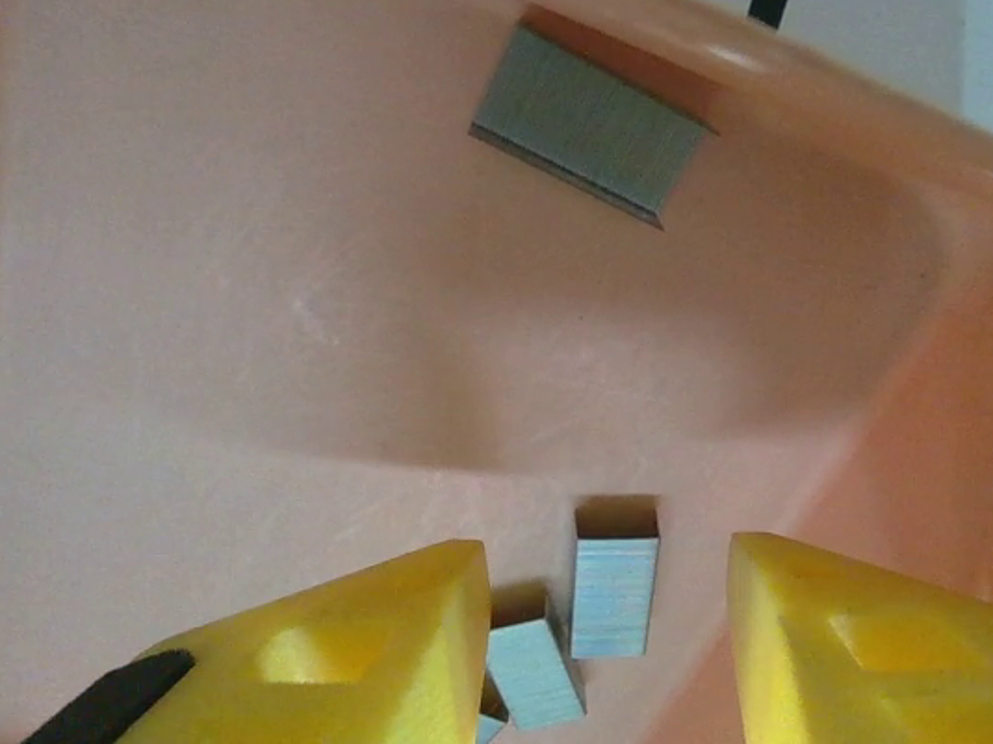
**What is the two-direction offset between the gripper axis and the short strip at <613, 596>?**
To center the short strip at <613, 596> on the tool axis, the gripper moves 0.2cm right and 2.4cm down.

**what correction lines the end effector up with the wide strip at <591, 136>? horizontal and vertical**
To center the wide strip at <591, 136> on the tool axis, the gripper moves 0.2cm left and 5.2cm up.

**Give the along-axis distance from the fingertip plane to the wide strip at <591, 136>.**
The forward offset of the wide strip at <591, 136> from the gripper's fingertips along the gripper's pointing direction is 1.9cm.

